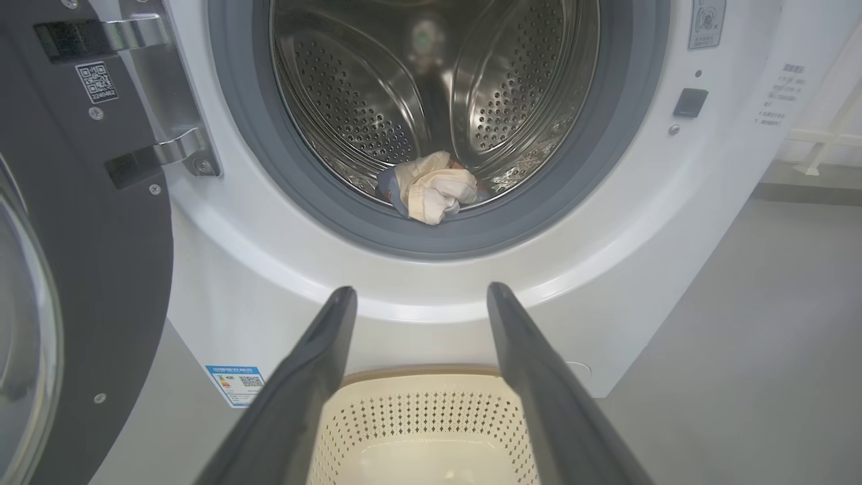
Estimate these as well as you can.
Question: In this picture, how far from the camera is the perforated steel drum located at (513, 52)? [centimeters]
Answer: 51.0

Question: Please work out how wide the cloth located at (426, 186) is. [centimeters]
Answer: 9.1

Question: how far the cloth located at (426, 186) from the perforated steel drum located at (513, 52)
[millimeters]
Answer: 296

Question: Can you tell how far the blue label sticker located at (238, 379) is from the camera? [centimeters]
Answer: 42.2

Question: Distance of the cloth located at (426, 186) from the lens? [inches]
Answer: 14.8

